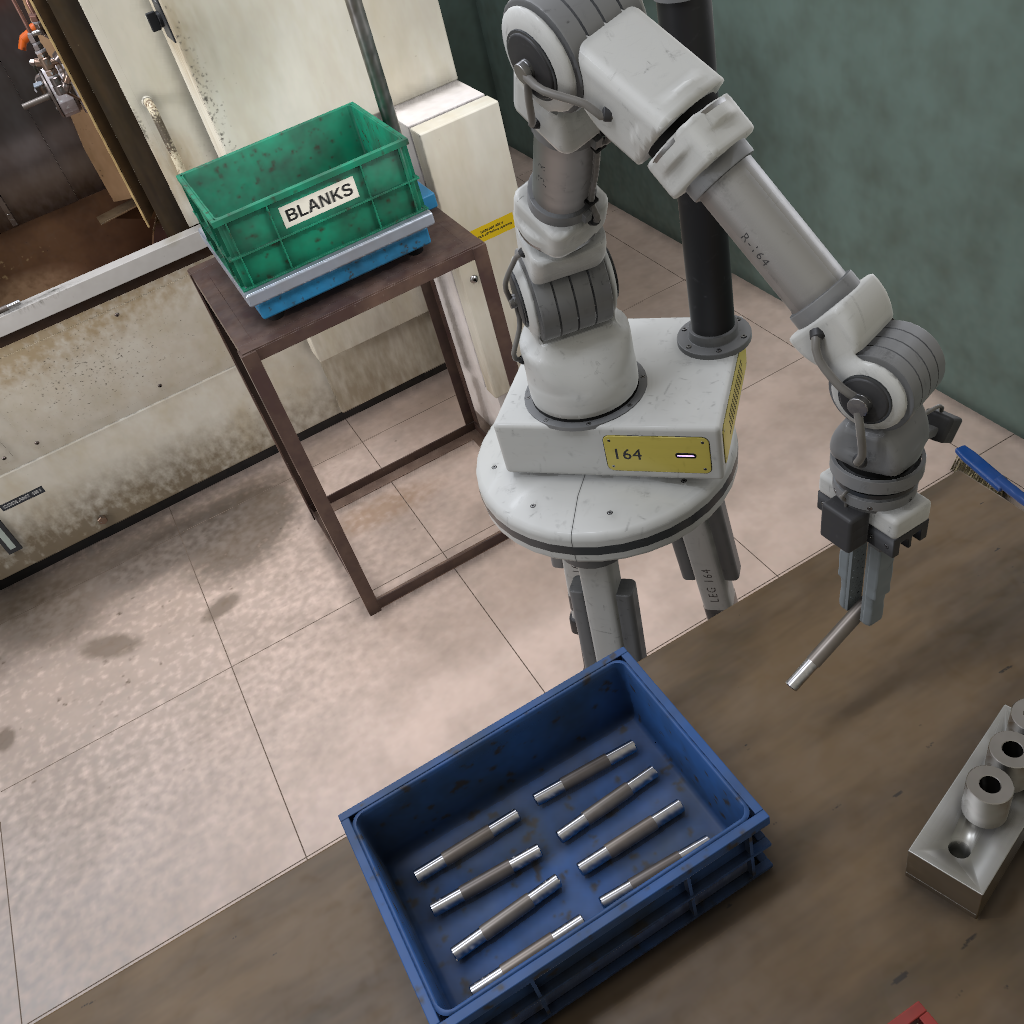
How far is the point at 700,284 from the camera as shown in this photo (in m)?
1.09

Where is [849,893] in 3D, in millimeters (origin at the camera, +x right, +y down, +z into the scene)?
(282, 318, 798)

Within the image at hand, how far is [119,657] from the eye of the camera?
2.49 m

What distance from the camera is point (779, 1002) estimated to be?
2.463ft

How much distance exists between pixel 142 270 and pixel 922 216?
1.88 m

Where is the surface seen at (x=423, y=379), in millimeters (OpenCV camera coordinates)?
(-286, -429, 3092)

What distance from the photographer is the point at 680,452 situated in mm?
1088

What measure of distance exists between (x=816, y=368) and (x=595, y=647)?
1.68 meters

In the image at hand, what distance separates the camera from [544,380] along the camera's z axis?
108.2cm

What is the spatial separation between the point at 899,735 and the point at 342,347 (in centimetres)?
214.6

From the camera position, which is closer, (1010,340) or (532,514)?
(532,514)

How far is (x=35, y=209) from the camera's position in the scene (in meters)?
2.75

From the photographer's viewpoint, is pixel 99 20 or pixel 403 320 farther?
pixel 403 320

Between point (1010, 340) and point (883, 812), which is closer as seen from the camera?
point (883, 812)

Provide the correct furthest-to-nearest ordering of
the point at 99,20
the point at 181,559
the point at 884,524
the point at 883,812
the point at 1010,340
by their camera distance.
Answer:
the point at 181,559
the point at 1010,340
the point at 99,20
the point at 883,812
the point at 884,524

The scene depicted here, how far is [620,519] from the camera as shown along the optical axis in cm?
112.2

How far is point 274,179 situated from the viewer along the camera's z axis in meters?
2.04

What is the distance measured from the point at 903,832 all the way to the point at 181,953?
0.66 m

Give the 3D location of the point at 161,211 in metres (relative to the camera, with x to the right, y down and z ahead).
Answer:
(-0.864, -0.741, 2.358)

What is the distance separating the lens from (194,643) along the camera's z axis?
2.46 metres

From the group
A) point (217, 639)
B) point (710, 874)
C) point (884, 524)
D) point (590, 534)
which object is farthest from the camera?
point (217, 639)

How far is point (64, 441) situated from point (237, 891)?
134.0 centimetres

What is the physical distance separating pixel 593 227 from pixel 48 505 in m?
2.24
